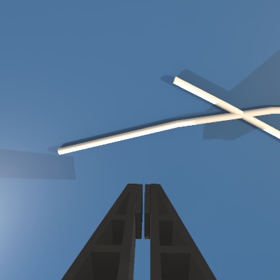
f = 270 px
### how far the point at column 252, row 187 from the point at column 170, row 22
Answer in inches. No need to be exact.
roughly 4 inches

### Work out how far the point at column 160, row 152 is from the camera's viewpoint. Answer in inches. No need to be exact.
roughly 6 inches

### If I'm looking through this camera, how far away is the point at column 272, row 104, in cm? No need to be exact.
roughly 13 centimetres

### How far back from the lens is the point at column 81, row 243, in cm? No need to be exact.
roughly 17 centimetres

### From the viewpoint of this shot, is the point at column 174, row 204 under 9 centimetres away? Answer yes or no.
no

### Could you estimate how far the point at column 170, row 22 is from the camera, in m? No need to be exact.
roughly 0.12 metres

